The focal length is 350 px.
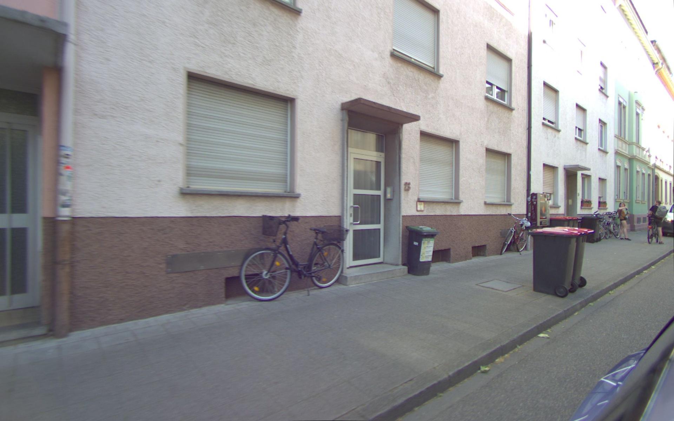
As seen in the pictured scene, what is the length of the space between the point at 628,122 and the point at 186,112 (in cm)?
2544

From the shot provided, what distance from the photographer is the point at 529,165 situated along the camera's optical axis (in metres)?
11.1

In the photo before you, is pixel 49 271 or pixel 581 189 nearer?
pixel 49 271

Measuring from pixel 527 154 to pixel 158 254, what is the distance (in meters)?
10.8

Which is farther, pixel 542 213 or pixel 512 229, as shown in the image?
pixel 542 213

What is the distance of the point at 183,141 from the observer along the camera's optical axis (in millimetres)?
4308

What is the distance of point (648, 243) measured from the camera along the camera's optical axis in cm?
1366

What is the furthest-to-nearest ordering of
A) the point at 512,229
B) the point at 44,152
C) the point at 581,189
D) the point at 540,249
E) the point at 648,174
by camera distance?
the point at 648,174
the point at 581,189
the point at 512,229
the point at 540,249
the point at 44,152

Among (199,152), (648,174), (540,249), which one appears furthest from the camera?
(648,174)

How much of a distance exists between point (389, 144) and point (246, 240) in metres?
3.57

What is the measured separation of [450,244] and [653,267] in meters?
5.76

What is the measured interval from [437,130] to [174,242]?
597 centimetres

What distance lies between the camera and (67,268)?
135 inches

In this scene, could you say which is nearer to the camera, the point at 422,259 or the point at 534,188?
the point at 422,259

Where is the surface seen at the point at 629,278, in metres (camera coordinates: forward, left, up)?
(7.42, -6.32, -1.47)

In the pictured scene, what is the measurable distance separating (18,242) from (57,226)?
3.12 ft

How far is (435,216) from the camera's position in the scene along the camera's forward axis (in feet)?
25.4

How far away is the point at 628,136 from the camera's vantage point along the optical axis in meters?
19.8

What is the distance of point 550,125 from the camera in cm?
1225

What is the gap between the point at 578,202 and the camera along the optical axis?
46.9ft

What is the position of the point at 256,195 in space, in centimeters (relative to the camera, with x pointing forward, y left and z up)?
(492, 108, 14)

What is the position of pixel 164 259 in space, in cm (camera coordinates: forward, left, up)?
(414, 200, -60)

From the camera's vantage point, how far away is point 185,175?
446 cm
